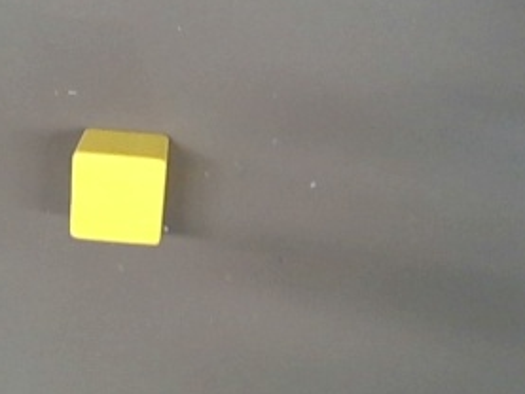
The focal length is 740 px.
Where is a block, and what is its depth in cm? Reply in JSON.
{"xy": [118, 188], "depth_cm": 39.0}
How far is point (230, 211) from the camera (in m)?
0.446
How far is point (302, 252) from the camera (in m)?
0.451
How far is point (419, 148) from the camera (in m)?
0.426
